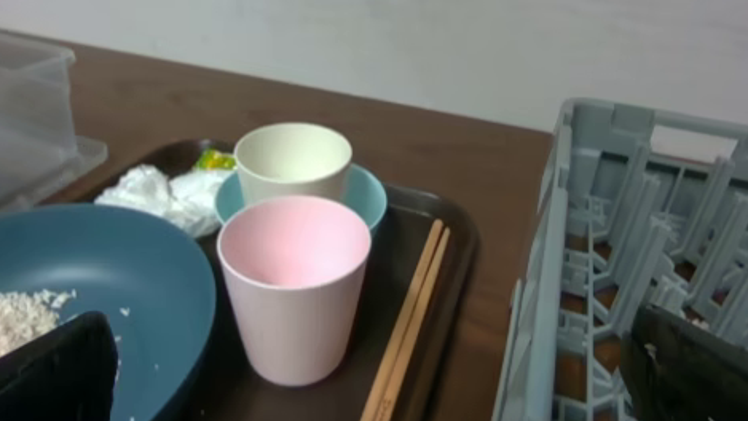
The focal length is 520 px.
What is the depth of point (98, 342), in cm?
8.9
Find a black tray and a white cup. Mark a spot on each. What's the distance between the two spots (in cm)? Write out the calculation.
Black tray: pixel (246, 415), depth ~ 26.6 cm
White cup: pixel (292, 157), depth ~ 35.8 cm
Offset in the image plane ~ 13.5 cm
Depth offset = 35.8 - 26.6 = 9.2 cm
Total distance = sqrt(offset in the image plane**2 + depth offset**2) = sqrt(13.5**2 + 9.2**2) = 16.3 cm
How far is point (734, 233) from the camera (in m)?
0.327
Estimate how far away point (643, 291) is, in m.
0.306
